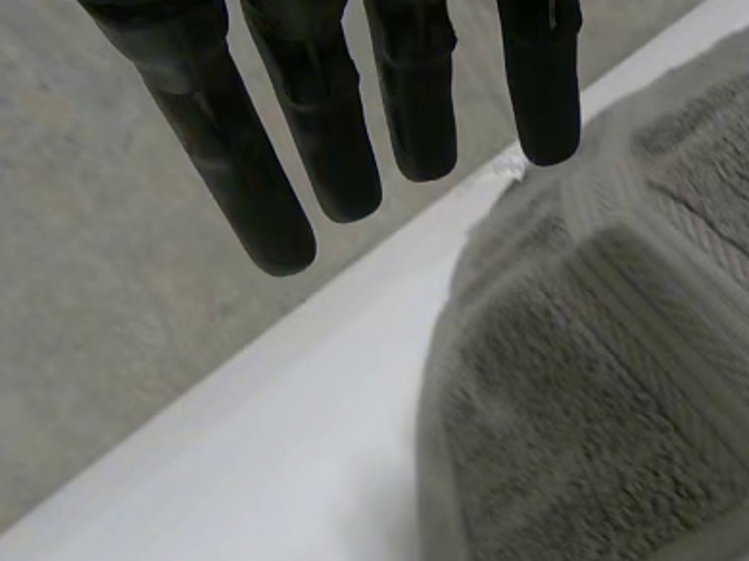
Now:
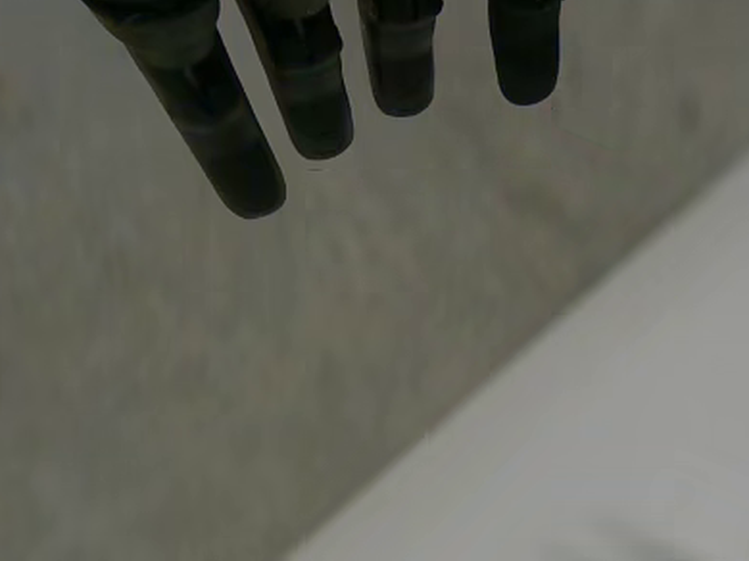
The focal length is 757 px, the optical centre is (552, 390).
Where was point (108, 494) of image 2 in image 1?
out of view
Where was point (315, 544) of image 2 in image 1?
[217, 376]
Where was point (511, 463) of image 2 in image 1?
[460, 255]
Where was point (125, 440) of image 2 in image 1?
out of view
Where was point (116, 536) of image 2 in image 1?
out of view
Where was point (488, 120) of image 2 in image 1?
out of view
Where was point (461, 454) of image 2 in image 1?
[398, 264]
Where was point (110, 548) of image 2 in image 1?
out of view
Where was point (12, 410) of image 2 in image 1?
out of view
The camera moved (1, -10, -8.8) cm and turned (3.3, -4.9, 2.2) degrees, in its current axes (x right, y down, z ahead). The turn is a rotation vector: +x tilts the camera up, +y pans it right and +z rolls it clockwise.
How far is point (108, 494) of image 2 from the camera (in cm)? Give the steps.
Match in image 1: out of view, so can't triangulate
Depth ≈ 59.5 cm
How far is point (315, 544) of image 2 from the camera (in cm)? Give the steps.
Match in image 1: (217, 376)
Lens distortion: small
With the camera's turn undone = (217, 376) rotated by (-3.3, 4.9, -2.2) degrees = (292, 431)
Disparity in y = 431 − 544 = -113 px
Pixels from centre = 431 − 390 = 41 px
Depth = (focal length × move down − pixels from centre × move ahead) / disparity = (757 × (-10) − 41 × (-8.8)) / (-113) = (-7570 − (-360.8)) / (-113) = -7209.2 / (-113) = 63.8 cm
